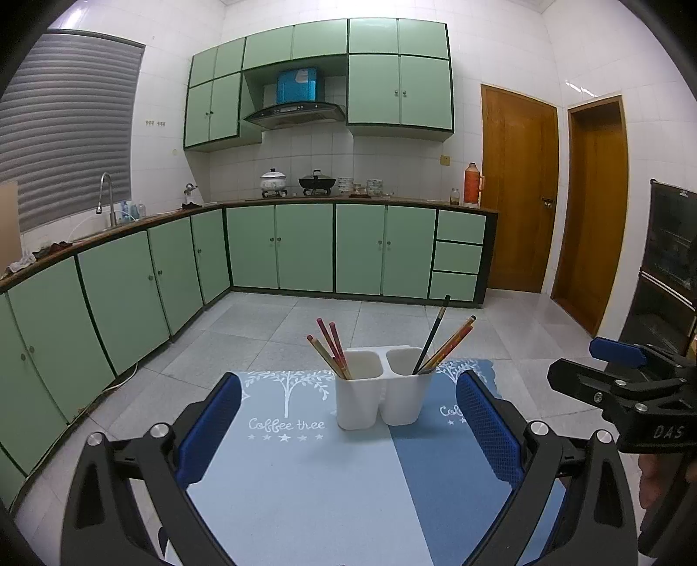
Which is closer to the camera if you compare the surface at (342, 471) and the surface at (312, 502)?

The surface at (312, 502).

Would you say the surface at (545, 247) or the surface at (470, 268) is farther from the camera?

The surface at (545, 247).

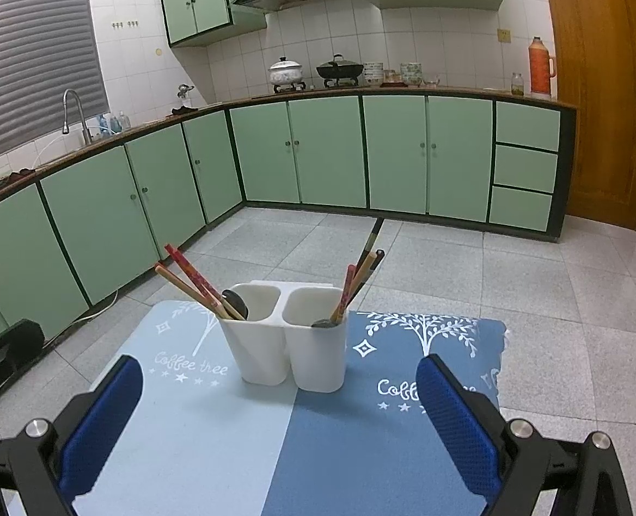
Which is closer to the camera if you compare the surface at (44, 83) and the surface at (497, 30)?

The surface at (44, 83).

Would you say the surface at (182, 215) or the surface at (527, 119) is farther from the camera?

The surface at (182, 215).

